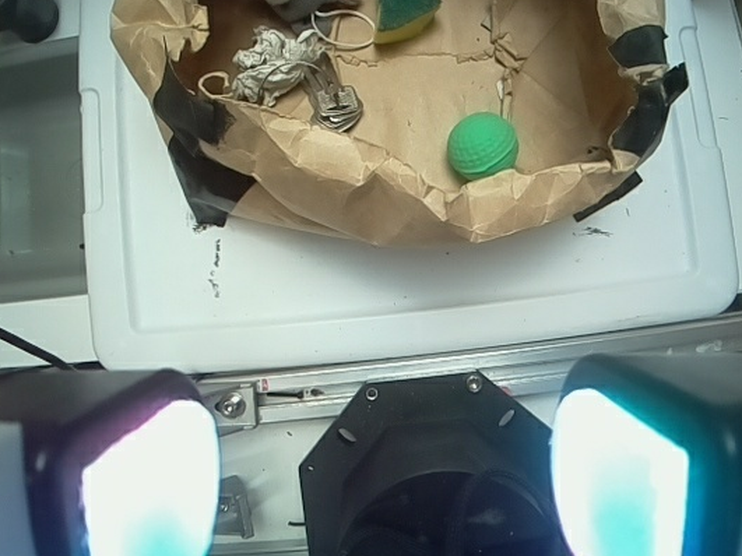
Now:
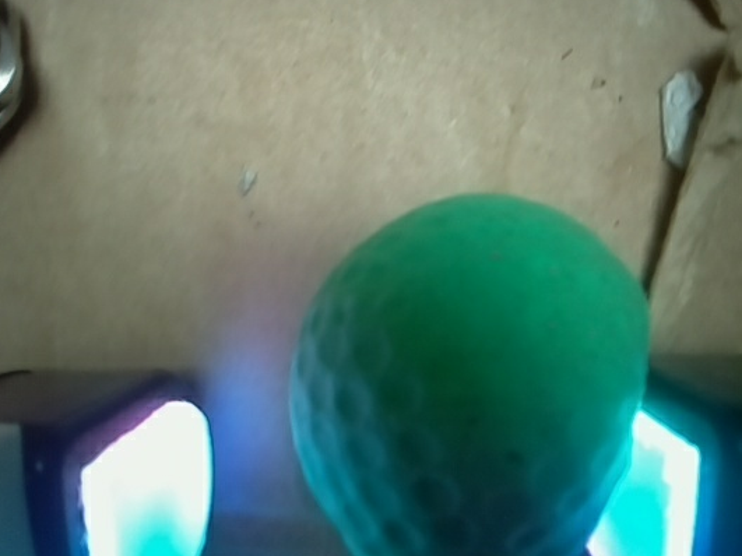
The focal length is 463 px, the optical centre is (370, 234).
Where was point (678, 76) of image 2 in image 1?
[499, 81]
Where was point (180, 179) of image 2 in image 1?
[397, 124]
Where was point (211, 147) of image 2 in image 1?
[402, 117]
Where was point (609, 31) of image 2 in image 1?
[481, 75]
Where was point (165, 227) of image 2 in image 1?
[396, 134]
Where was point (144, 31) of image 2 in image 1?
[383, 97]
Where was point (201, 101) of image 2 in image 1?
[398, 108]
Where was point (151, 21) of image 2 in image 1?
[384, 94]
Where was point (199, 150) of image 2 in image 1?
[400, 118]
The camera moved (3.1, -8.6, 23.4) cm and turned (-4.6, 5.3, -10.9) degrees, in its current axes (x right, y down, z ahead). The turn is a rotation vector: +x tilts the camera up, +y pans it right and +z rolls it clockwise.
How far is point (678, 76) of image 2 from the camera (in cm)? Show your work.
Match in image 1: (499, 81)
Lens distortion: too large to triangulate
Estimated depth ≈ 6.5 cm
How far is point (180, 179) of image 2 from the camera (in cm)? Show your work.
Match in image 1: (397, 124)
Lens distortion: small
With the camera's turn undone = (397, 124) rotated by (4.6, -5.3, 10.9) degrees = (379, 88)
Parallax in x = 379 - 180 = 199 px
Pixels from centre = 379 - 370 = 9 px
Depth = (focal length · move right - pixels from centre · move ahead) / parallax = (463 · 3.1 - 9 · 23.4) / 199 = (1435.3 - 210.6) / 199 = 1224.7 / 199 = 6.2 cm
